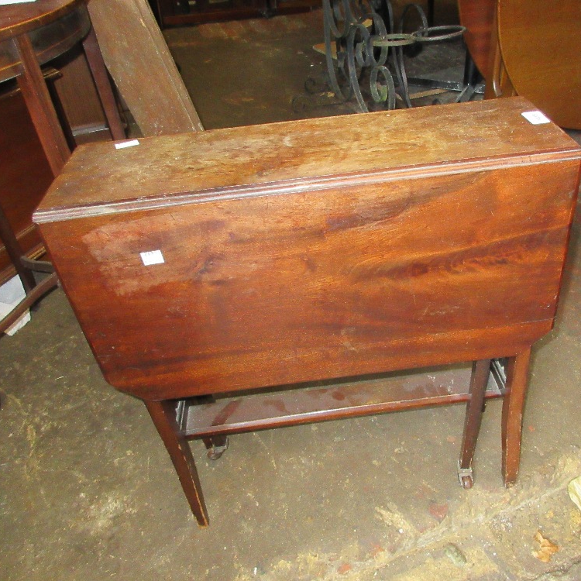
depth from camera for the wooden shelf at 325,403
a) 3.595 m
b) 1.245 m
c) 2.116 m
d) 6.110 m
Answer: b) 1.245 m
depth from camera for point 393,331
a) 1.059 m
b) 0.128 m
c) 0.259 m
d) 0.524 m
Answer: a) 1.059 m
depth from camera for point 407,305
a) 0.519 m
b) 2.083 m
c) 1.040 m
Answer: c) 1.040 m
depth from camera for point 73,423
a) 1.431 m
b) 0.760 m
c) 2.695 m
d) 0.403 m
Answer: a) 1.431 m
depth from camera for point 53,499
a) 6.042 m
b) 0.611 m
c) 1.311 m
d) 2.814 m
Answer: c) 1.311 m
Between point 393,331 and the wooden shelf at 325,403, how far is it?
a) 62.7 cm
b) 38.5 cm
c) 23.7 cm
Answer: c) 23.7 cm
